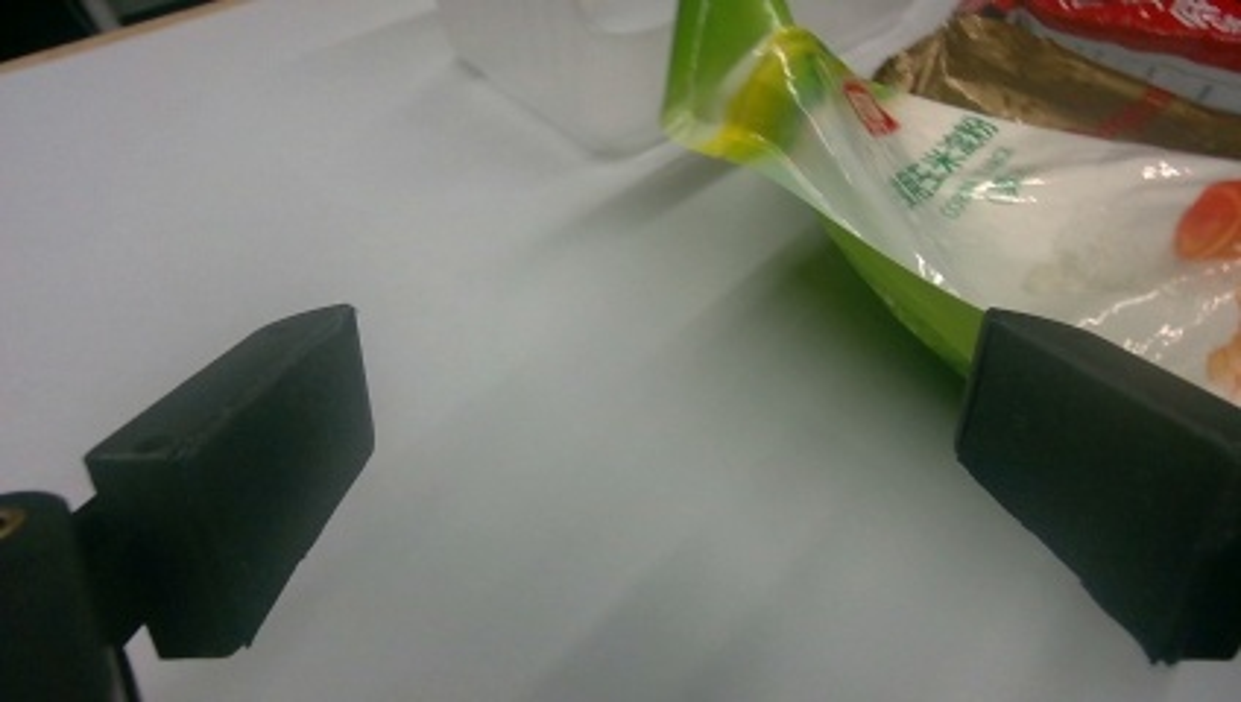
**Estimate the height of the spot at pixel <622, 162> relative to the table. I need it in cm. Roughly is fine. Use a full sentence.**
Measured up from the table, the spot at pixel <622, 162> is at 0cm.

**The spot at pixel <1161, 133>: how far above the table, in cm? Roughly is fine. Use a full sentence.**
Relative to the table, the height of the spot at pixel <1161, 133> is 3cm.

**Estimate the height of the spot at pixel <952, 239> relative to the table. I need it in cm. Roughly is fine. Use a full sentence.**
Measured up from the table, the spot at pixel <952, 239> is at 3cm.

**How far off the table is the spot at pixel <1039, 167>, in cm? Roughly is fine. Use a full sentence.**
Relative to the table, the height of the spot at pixel <1039, 167> is 4cm.

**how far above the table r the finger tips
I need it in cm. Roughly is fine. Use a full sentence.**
To bring its tips level with the table, the hand must descend 5cm.

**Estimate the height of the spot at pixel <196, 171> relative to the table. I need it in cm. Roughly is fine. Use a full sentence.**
Relative to the table, the height of the spot at pixel <196, 171> is 0cm.

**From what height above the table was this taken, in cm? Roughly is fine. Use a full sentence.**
The lens's height over the table is 14cm.

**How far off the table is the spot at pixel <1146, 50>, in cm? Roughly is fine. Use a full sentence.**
Relative to the table, the height of the spot at pixel <1146, 50> is 2cm.

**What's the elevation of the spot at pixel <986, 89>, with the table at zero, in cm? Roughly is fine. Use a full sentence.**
Measured up from the table, the spot at pixel <986, 89> is at 3cm.

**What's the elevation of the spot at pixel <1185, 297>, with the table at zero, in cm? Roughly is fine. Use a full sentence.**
Measured up from the table, the spot at pixel <1185, 297> is at 3cm.

